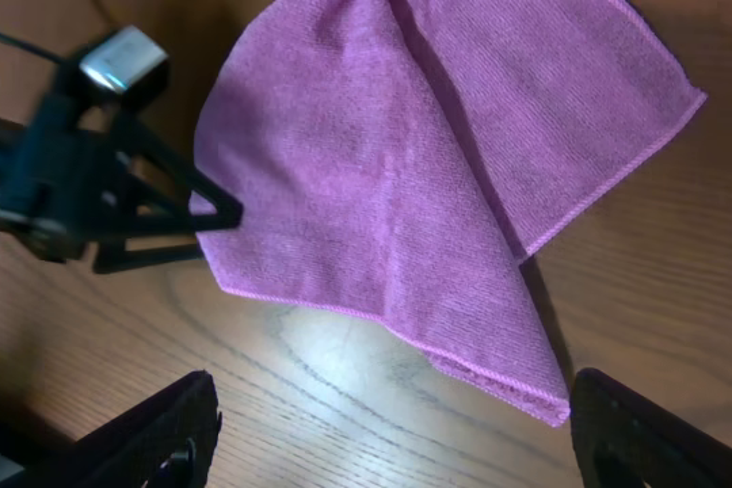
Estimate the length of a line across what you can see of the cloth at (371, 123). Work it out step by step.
Physical span ~ 22.8 cm
Opposite edges: (225, 63), (582, 211)
Apparent span = sqrt((582 - 225)**2 + (211 - 63)**2) = 386 px
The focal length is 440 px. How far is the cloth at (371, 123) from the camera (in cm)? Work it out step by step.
Depth = focal length * physical span / apparent span = 440 * 22.8 / 386 = 26.0 cm
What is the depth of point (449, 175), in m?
0.24
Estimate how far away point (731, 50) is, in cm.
21.8
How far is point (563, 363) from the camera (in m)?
0.24
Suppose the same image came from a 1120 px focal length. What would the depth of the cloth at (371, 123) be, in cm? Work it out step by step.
Depth = focal length * physical span / apparent span = 1120 * 22.8 / 386 = 66.2 cm
